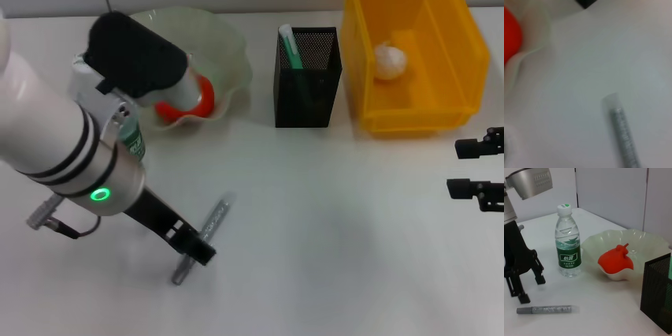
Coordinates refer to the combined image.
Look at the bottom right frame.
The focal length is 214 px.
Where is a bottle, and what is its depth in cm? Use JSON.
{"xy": [568, 244], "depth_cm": 49.4}
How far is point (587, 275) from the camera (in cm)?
54.3
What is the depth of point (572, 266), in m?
0.523
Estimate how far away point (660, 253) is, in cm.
52.8
